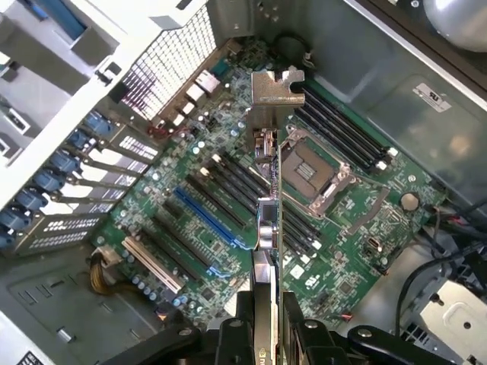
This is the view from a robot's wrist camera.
check: width of the processor chip seen at (307, 171) < 0.1 metres? Answer: Yes
